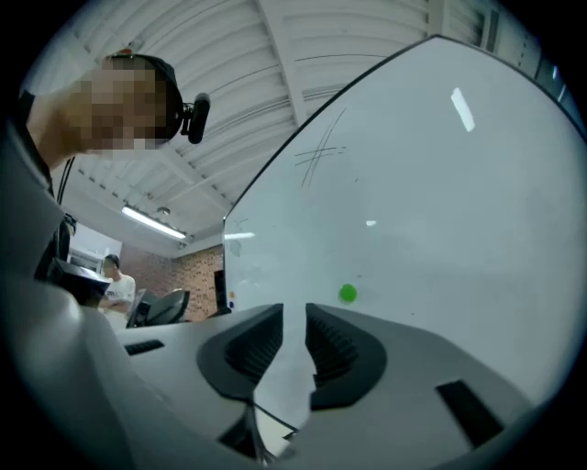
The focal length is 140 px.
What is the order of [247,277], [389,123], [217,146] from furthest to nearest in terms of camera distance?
[217,146]
[247,277]
[389,123]

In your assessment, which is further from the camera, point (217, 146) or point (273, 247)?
point (217, 146)

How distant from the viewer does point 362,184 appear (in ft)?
0.733

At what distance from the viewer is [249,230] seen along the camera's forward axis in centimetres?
47.8

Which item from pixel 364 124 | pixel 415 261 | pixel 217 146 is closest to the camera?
pixel 415 261

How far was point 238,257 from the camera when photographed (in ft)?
1.687

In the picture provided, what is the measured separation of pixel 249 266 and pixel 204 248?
2.969 meters

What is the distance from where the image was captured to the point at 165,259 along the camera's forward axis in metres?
3.106

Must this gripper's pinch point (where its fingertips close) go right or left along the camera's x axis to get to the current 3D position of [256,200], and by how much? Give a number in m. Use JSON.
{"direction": "left", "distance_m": 0.125}

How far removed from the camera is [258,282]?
1.290ft

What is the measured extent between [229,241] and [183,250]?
3.429 metres

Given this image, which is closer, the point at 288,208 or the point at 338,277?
the point at 338,277

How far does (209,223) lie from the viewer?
271.0cm

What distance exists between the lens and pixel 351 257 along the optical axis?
0.219 m

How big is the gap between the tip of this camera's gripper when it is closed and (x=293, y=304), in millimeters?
206

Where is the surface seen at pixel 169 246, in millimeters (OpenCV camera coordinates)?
(-3175, 334, 2860)

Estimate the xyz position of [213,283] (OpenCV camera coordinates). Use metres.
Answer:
(-1.601, 0.997, 2.478)

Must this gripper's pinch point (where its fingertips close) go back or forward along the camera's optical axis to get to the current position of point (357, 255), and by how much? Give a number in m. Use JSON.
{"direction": "forward", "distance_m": 0.107}

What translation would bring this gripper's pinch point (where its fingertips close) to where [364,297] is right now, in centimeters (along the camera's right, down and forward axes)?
(11.8, 4.7, 8.4)

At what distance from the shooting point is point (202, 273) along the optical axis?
2622mm

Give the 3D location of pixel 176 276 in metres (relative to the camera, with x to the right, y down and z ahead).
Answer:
(-2.912, 1.083, 2.791)

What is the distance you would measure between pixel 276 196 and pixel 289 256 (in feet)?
0.597

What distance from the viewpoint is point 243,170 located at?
1805 millimetres

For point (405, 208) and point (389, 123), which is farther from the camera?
point (389, 123)

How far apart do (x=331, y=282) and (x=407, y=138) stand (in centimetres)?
29.0

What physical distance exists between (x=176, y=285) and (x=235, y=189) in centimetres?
283.3

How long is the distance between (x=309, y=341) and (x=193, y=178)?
210.1 cm
